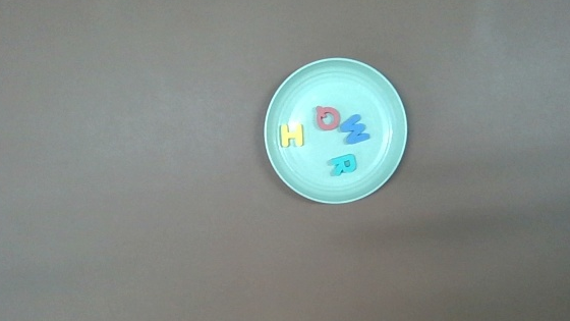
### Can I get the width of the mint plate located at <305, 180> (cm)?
20.1

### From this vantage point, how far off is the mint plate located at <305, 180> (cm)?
58.2

